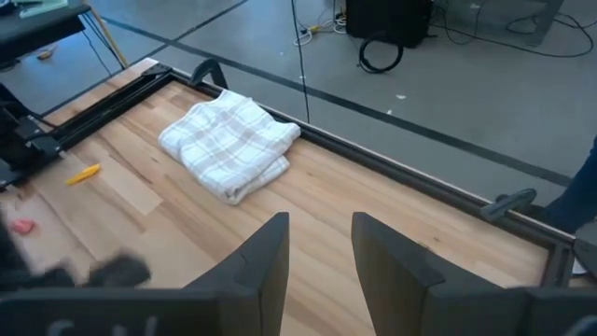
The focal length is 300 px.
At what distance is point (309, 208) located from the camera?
49.2cm

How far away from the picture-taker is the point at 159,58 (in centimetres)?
270.9

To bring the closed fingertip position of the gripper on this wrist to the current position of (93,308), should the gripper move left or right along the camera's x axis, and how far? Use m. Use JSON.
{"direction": "left", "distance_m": 0.034}

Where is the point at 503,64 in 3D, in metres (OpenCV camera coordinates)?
(1.417, -0.715, 2.047)

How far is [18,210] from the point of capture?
56.4cm

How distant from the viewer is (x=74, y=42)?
316.0cm

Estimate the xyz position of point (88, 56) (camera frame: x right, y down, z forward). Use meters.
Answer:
(-2.016, -1.094, 2.897)

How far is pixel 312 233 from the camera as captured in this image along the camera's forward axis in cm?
46.3

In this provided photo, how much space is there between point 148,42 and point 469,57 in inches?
112.01

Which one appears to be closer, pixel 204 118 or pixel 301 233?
pixel 301 233

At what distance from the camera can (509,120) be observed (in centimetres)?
171.4

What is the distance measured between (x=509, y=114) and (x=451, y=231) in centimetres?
170.7

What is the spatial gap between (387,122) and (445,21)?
1319 mm

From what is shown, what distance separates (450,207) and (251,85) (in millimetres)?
2004

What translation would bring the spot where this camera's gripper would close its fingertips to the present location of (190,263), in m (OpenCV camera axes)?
(-0.169, 0.123, 0.344)

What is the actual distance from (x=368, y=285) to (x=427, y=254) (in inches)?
0.94

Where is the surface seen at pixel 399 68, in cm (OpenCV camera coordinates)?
(74.1, -72.2, 215.6)

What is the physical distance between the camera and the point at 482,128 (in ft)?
5.58

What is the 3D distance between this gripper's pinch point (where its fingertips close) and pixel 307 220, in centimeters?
37.5

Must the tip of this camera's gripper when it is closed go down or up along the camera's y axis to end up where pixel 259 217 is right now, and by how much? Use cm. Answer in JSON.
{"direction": "down", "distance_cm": 6.0}

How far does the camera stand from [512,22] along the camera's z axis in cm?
234.6

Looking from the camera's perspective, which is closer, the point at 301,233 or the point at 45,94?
the point at 301,233

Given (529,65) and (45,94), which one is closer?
(529,65)

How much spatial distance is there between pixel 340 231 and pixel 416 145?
1.38 meters

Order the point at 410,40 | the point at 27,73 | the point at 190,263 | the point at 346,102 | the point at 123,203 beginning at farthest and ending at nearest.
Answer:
the point at 27,73, the point at 410,40, the point at 346,102, the point at 123,203, the point at 190,263

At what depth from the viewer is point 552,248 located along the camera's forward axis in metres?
0.40

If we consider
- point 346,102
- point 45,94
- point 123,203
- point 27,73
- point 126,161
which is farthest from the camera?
point 27,73
